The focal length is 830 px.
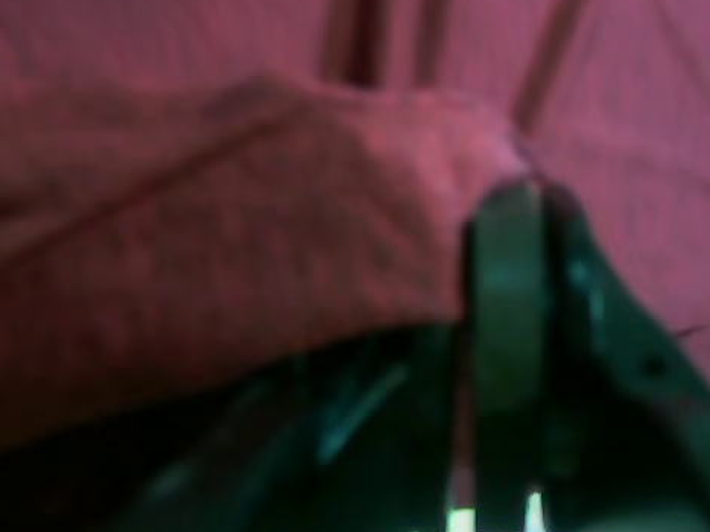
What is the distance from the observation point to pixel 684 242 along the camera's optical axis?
0.351 meters

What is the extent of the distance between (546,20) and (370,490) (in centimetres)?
23.0

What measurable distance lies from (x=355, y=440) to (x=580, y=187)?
0.226 meters

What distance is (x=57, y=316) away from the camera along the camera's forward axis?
0.105m

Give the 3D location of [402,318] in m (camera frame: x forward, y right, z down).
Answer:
(0.094, 0.006, 0.006)

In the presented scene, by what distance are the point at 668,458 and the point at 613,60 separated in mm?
270

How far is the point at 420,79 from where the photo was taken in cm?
23.4

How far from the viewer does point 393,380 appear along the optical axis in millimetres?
90

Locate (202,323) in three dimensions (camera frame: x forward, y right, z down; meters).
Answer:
(0.099, -0.017, 0.007)

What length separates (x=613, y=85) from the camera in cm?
31.1

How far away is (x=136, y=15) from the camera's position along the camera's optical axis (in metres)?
0.179

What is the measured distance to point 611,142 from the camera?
0.310 meters

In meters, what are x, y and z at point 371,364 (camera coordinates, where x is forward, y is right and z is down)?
(0.091, 0.002, 0.011)

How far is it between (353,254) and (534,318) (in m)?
0.022

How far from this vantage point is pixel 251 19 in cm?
19.9

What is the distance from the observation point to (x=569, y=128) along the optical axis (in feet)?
0.941

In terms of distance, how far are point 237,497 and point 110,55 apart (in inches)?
4.97
